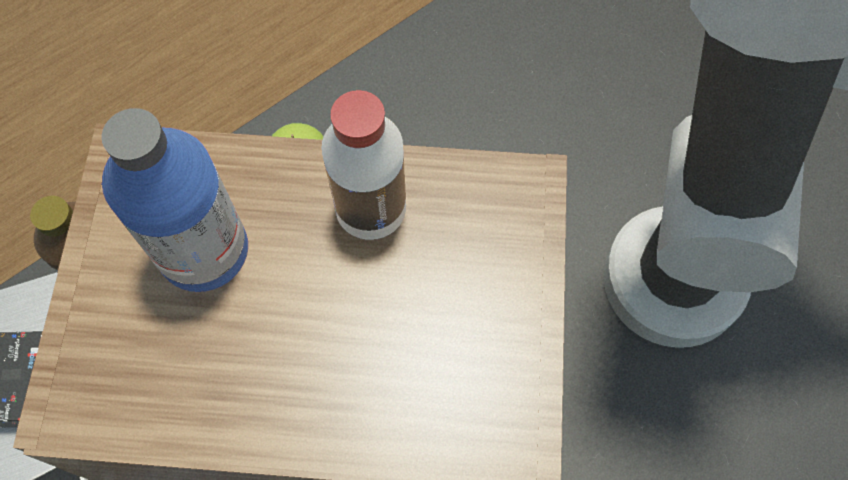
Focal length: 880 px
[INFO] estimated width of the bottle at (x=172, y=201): 60 millimeters
